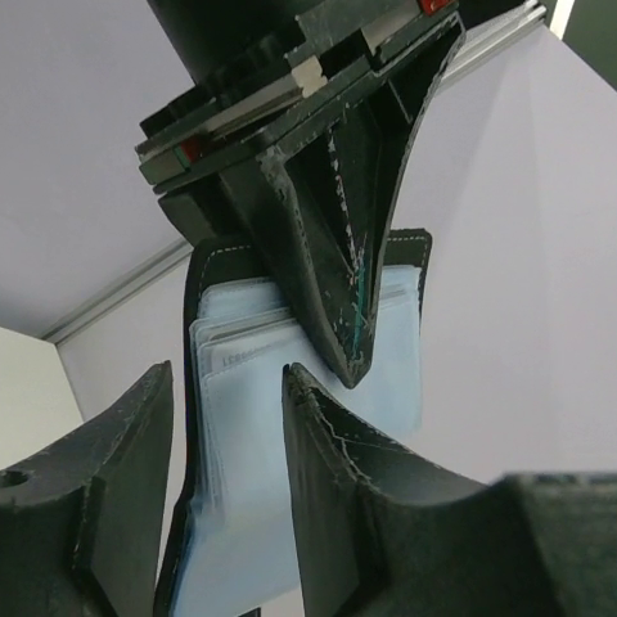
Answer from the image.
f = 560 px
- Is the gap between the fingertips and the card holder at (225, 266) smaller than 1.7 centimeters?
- nope
